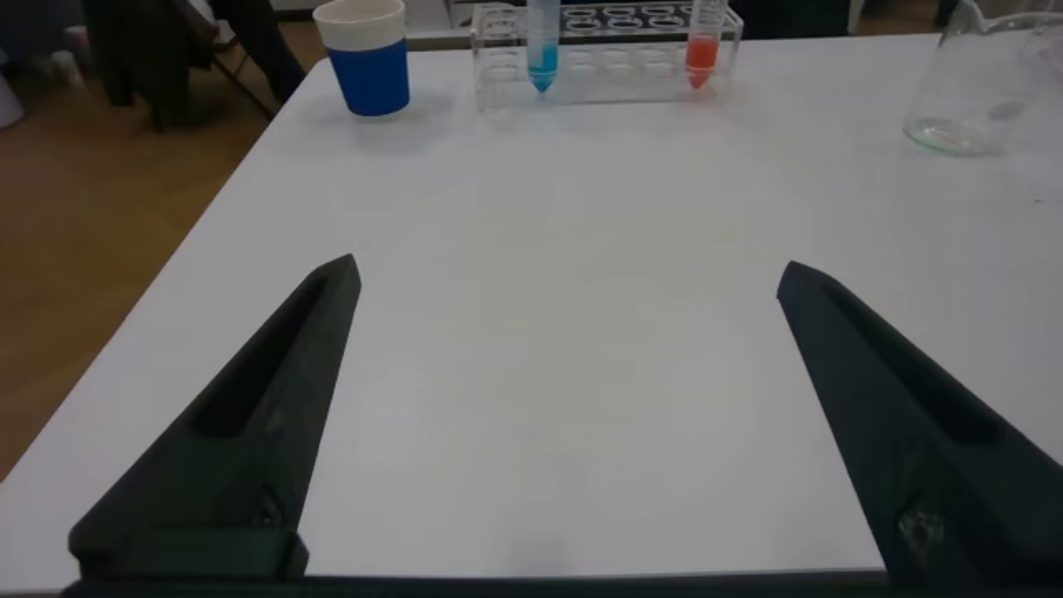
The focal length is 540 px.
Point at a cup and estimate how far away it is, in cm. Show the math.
Location: (359, 24)
Edge pixels: (332, 59), (406, 55)
Apparent size = √((406 - 332)² + (59 - 55)²) = 74 px
Physical size ≈ 6.3 cm
Depth = focal length · physical size / apparent size = 540 · 6.3 / 74 = 46.0 cm
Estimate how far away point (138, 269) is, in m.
1.508
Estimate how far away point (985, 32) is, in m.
0.375
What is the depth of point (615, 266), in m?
0.342
